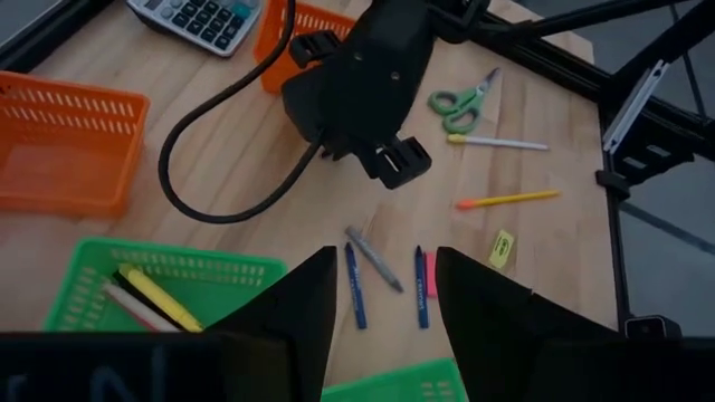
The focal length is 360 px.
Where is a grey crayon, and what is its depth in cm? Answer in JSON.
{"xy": [375, 260], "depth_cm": 38.3}
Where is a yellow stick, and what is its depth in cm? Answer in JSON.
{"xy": [473, 202], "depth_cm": 45.6}
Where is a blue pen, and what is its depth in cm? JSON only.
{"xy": [353, 273], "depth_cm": 37.1}
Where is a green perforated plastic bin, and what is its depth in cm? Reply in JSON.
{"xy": [212, 279], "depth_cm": 32.1}
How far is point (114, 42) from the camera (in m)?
0.409
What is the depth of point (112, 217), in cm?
32.4
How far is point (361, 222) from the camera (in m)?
0.403
